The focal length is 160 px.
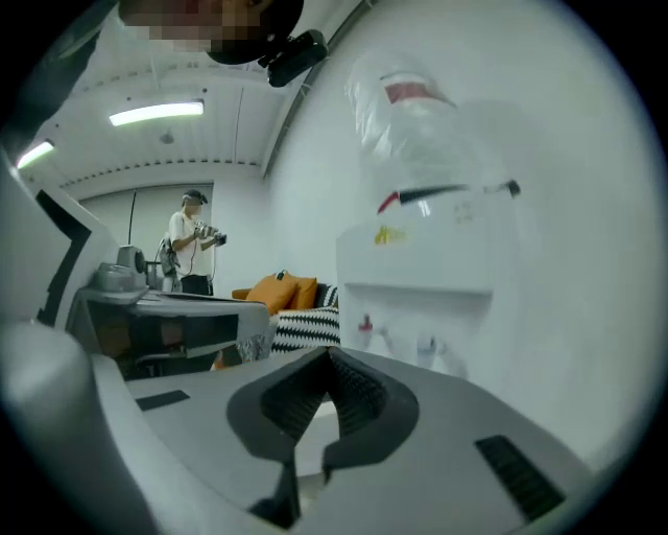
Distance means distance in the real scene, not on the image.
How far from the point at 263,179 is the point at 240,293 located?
222.6cm

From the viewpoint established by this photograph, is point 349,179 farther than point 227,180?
No

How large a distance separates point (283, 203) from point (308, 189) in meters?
0.756

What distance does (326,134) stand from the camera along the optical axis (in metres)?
0.975

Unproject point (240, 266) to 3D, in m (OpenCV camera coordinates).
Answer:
(-1.617, -0.030, 2.447)

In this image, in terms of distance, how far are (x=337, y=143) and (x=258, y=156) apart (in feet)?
7.619

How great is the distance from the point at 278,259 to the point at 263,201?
1345mm

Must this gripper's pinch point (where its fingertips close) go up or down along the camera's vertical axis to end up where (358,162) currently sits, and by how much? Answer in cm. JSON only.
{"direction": "up", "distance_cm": 61.6}

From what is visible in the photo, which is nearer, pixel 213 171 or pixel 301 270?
pixel 301 270

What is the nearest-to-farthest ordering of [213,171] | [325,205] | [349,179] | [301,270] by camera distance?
[349,179] < [325,205] < [301,270] < [213,171]

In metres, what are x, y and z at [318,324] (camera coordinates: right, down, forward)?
(-0.072, 0.243, 0.661)

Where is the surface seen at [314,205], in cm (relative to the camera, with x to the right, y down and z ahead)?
(-16.1, -49.4, 117.0)

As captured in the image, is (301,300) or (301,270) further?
(301,270)

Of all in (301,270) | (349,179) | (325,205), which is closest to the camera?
(349,179)

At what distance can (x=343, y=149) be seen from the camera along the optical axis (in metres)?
0.828

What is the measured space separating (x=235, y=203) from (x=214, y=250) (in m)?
0.907

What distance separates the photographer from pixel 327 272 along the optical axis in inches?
42.40

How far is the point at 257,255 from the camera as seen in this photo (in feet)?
8.474

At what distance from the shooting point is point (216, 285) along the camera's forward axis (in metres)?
2.271

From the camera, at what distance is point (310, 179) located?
120.9cm

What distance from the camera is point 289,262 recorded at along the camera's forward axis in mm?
1742

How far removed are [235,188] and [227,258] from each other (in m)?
1.287

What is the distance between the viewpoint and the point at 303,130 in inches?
52.02

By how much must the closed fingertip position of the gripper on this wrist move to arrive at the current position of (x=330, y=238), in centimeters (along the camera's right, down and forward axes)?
(-2.6, -24.9, 91.0)

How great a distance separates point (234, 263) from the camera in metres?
2.402

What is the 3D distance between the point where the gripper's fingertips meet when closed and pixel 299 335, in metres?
0.554

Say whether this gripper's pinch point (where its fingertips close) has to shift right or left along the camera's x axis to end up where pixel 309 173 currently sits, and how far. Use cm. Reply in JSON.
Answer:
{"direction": "left", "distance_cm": 21.5}
